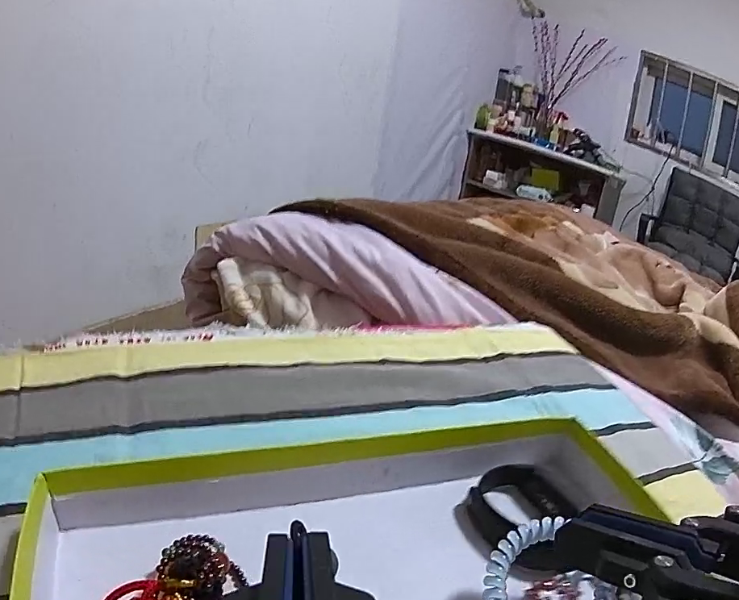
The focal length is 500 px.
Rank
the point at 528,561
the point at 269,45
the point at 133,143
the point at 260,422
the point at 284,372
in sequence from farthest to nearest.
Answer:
the point at 269,45 > the point at 133,143 > the point at 284,372 > the point at 260,422 > the point at 528,561

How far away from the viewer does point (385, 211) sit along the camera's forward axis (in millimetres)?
708

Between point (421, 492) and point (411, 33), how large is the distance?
1937 mm

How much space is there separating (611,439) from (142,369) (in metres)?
0.32

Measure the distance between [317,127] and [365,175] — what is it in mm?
334

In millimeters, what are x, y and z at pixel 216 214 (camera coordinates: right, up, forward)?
(-427, 258, 1375)

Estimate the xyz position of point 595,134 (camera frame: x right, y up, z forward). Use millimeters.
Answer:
(1205, 934, 2357)

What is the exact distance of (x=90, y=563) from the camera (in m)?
0.15

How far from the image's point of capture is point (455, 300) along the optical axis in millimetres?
552

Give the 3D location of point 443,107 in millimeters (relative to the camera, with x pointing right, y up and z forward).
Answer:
(346, 873, 2103)

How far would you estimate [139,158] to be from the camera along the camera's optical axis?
1.12m

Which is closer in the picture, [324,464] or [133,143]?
[324,464]

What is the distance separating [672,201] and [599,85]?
0.70 meters

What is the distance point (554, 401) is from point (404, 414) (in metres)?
0.12

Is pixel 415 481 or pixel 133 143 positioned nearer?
pixel 415 481

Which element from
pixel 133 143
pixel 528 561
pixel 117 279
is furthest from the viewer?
pixel 117 279

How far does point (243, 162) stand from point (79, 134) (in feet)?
1.66

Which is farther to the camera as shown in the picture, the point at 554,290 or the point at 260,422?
the point at 554,290

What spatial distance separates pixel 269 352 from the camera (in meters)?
0.33

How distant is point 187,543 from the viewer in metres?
0.16

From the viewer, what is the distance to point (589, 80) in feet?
7.57

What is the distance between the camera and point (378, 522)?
0.682 feet

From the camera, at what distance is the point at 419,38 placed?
5.969ft
